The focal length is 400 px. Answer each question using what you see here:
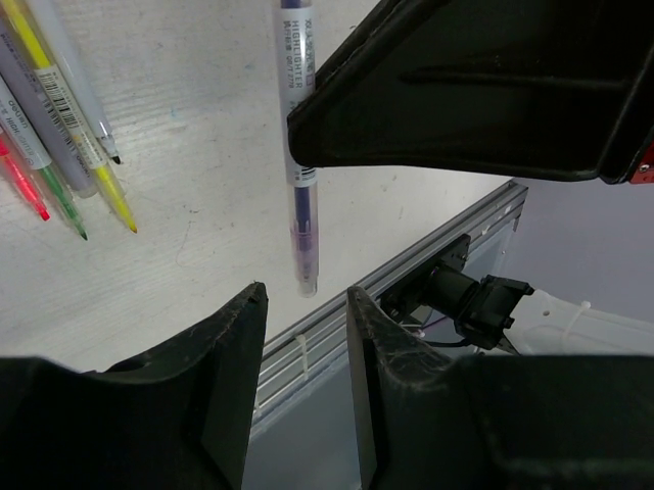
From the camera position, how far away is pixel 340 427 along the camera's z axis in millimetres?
583

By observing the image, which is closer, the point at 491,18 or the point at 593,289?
the point at 491,18

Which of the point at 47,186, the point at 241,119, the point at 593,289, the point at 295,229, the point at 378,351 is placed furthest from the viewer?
the point at 593,289

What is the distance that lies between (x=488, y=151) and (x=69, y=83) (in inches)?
7.19

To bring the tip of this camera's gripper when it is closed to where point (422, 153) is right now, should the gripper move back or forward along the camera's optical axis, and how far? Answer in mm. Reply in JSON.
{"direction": "back", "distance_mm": 43}

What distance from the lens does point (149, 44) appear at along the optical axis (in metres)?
0.201

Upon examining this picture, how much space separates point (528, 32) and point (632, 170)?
0.043m

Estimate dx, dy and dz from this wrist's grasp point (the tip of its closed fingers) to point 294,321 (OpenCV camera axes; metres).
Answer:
(-0.018, 0.053, 0.241)

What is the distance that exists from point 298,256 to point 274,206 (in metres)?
0.172

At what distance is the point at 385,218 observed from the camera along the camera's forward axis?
16.85 inches

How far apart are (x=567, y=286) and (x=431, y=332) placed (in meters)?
0.295

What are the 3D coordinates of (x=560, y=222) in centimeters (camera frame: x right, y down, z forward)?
(41.7, -4.7, 68.8)

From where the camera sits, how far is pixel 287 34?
0.094 metres

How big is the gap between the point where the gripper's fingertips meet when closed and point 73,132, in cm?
13.6

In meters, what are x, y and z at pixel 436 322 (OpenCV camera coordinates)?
(0.182, 0.113, 0.619)

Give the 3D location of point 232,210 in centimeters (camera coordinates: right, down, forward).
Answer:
(-6.1, -2.7, 28.2)

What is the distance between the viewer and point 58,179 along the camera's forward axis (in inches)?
7.55

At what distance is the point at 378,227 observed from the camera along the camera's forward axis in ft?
1.397

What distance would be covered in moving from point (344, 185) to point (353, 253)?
0.083 m

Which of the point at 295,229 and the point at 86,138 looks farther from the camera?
the point at 86,138

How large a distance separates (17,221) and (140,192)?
2.37 inches

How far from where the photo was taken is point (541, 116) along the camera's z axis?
0.320ft

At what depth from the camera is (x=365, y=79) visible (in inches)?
3.72

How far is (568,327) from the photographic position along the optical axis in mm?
392

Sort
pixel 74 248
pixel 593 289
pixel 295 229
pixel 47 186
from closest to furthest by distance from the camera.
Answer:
pixel 295 229 → pixel 47 186 → pixel 74 248 → pixel 593 289

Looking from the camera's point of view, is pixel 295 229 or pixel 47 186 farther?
pixel 47 186

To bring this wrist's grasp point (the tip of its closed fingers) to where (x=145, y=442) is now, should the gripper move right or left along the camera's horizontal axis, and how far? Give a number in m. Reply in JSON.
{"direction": "left", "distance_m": 0.020}
